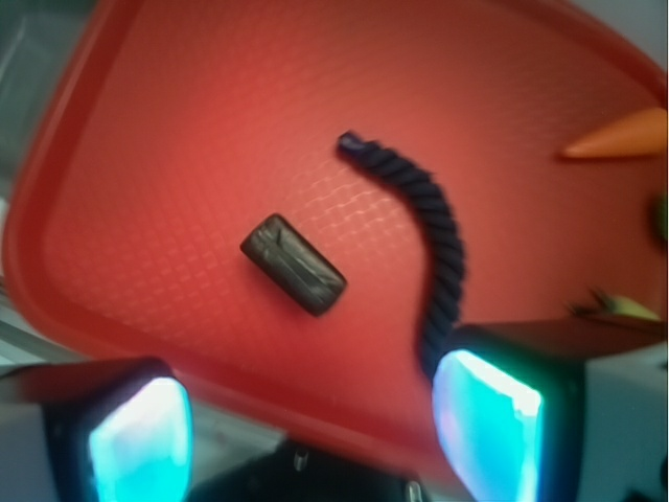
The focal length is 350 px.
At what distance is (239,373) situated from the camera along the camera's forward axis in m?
0.188

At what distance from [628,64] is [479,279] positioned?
191mm

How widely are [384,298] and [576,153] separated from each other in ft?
0.490

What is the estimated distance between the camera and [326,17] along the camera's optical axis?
20.7 centimetres

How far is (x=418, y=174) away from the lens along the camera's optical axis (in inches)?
7.42

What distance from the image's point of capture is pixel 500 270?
19.9 cm

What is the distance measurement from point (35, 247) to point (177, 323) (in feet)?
0.315

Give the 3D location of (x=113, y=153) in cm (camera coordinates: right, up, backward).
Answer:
(-12.0, 6.0, -19.7)

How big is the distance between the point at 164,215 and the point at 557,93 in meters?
0.256

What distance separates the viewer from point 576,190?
0.204 m

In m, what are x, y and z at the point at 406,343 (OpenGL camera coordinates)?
(0.050, -0.049, -0.193)

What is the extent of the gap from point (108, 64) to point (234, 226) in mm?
129

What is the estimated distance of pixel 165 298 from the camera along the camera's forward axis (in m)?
0.192

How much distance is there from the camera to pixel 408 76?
20.6cm

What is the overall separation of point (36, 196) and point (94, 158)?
3.9 cm

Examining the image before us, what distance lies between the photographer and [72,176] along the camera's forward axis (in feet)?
0.640

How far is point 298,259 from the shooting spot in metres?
0.166

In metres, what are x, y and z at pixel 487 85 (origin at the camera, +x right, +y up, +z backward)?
(0.106, 0.107, -0.208)
